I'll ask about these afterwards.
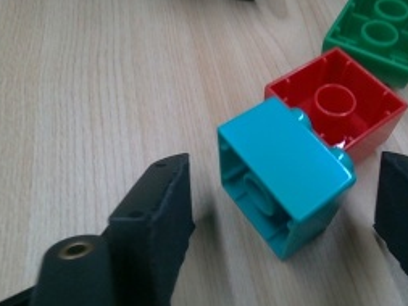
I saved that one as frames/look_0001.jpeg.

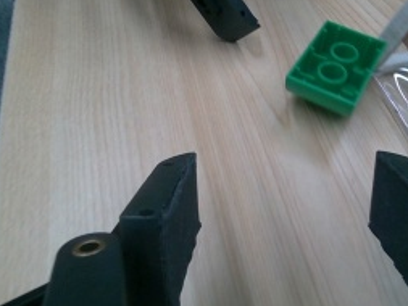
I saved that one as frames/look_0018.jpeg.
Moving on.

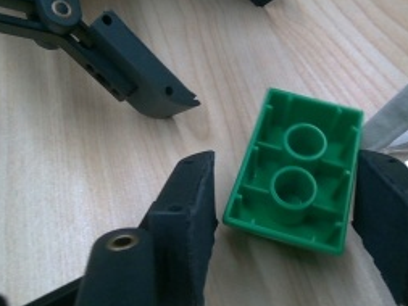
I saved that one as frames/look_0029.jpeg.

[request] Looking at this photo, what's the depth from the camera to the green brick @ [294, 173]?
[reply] 3.4 inches
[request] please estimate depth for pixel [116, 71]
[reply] 4.6 inches
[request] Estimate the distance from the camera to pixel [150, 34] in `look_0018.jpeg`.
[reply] 7.9 inches
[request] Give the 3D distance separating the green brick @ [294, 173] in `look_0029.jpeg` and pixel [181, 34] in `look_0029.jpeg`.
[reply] 4.1 inches
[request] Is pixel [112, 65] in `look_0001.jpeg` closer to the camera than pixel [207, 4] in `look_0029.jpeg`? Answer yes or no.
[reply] yes
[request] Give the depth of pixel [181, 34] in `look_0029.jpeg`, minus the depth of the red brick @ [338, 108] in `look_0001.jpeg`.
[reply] 2.3 inches
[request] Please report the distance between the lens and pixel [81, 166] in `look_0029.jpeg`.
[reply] 5.1 inches
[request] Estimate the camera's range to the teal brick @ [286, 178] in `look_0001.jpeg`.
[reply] 3.1 inches
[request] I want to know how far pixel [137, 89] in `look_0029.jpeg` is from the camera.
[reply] 4.7 inches
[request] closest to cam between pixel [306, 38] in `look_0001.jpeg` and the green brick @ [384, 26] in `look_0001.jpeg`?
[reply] the green brick @ [384, 26] in `look_0001.jpeg`
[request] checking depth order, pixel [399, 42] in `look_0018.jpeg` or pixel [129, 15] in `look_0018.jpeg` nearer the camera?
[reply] pixel [399, 42] in `look_0018.jpeg`
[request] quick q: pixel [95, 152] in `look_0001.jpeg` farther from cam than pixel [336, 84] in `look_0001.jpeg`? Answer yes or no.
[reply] yes
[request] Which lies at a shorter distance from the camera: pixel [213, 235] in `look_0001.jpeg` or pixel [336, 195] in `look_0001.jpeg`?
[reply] pixel [336, 195] in `look_0001.jpeg`
